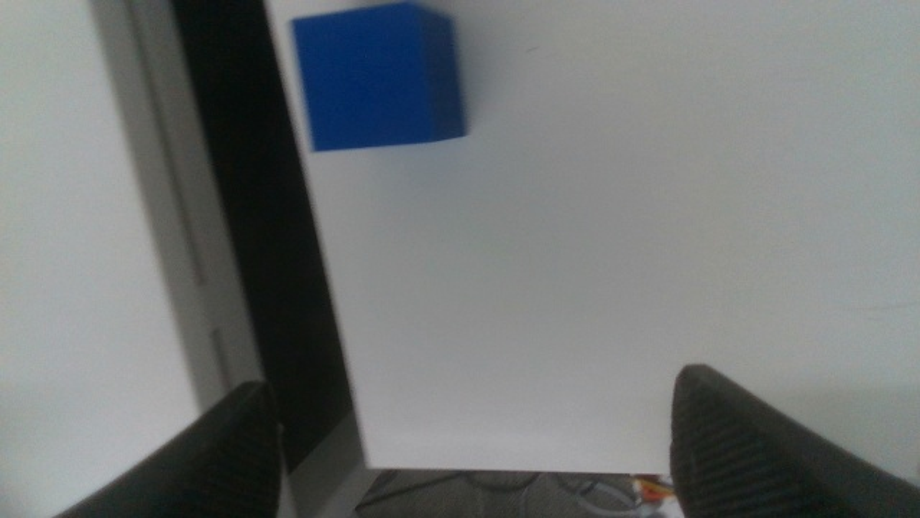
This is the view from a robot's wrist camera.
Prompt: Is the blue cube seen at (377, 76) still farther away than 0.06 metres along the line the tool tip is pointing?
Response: yes

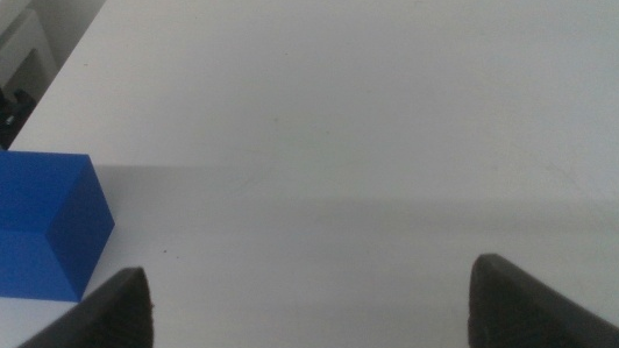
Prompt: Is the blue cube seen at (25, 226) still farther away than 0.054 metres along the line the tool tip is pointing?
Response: yes

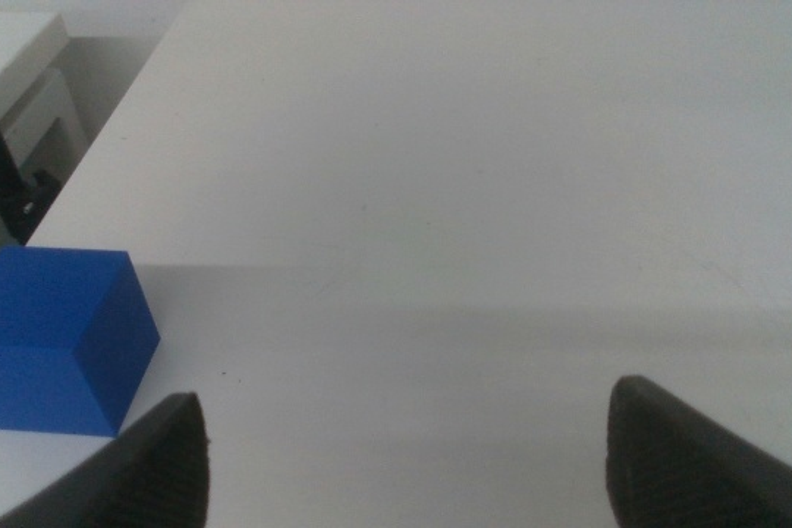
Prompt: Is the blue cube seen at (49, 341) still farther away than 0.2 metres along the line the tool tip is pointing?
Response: no

